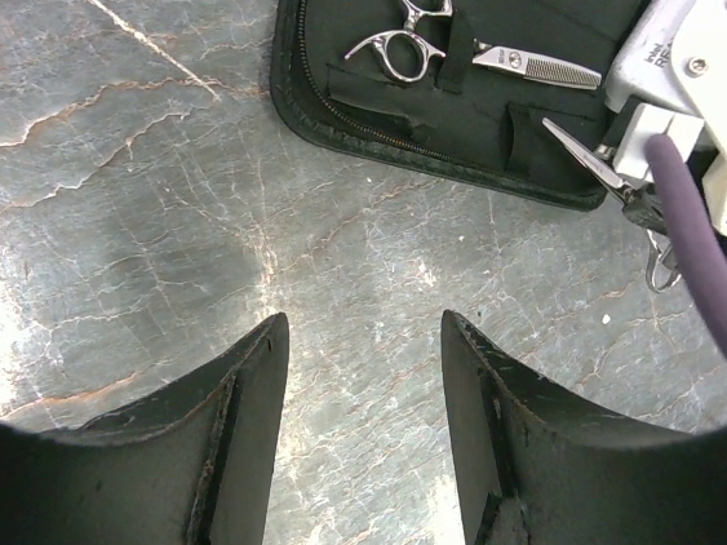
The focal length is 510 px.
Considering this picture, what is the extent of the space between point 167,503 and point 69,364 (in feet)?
0.502

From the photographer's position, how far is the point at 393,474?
265 millimetres

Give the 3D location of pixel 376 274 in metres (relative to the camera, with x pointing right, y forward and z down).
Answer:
(0.006, 0.247, 0.001)

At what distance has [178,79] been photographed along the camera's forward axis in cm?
19.5

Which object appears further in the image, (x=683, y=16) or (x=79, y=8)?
(x=79, y=8)

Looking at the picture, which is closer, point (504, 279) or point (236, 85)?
point (236, 85)

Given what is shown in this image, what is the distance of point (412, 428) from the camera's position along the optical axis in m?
0.267

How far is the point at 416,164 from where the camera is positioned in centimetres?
23.9

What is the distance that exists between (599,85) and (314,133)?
0.191 m

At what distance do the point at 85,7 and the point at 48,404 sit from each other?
0.145 metres

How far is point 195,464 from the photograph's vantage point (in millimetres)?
71

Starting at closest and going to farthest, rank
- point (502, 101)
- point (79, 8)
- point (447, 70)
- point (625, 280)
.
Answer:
point (79, 8) < point (447, 70) < point (502, 101) < point (625, 280)

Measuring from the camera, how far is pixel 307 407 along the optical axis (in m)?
0.237

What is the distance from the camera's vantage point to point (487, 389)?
0.094m

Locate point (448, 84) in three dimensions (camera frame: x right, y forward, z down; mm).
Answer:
(41, 242, -91)

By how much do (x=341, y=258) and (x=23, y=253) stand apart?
0.124 meters

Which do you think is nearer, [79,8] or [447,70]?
[79,8]

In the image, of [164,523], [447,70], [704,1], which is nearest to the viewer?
[164,523]

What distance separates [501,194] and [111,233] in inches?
7.69

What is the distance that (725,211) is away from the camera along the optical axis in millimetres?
159

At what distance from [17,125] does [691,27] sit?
0.704 feet

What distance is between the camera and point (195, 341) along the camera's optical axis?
0.210m

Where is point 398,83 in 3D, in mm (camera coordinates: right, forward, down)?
(16, 230, -87)
